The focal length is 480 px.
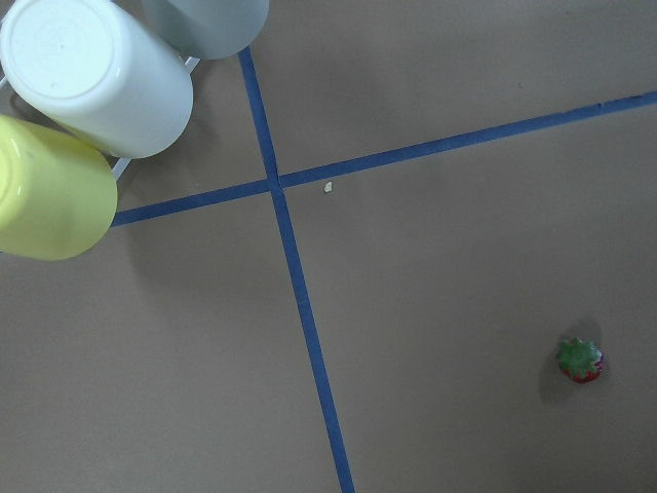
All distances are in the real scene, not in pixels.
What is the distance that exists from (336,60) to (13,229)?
0.254 metres

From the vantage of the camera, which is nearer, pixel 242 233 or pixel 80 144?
pixel 80 144

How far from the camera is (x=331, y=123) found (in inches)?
14.43

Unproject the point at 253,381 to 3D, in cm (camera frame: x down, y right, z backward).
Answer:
(9.9, -5.7, -35.9)

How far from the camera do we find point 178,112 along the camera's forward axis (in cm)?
26.7

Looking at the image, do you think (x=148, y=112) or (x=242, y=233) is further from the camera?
(x=242, y=233)

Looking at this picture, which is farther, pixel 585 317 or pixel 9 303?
pixel 585 317

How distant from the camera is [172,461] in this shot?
0.354 m

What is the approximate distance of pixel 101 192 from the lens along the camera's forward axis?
0.863 ft

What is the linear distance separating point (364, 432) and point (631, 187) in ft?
0.935

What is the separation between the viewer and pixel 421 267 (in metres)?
0.368

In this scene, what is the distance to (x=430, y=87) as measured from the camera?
0.371 m

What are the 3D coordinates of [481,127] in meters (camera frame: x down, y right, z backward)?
(-0.095, 0.119, -0.373)

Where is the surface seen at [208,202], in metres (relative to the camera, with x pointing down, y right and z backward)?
(-0.035, -0.090, -0.360)

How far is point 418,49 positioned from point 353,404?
0.278 meters

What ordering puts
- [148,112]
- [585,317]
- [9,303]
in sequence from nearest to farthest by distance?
1. [148,112]
2. [9,303]
3. [585,317]

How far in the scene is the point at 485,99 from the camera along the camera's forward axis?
0.373 metres

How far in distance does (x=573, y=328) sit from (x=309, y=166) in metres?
0.241

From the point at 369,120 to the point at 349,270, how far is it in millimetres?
116

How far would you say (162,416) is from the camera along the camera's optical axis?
355 millimetres

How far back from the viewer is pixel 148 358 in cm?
35.5

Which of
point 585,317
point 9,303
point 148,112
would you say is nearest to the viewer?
point 148,112

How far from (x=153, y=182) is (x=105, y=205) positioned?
9.3 cm
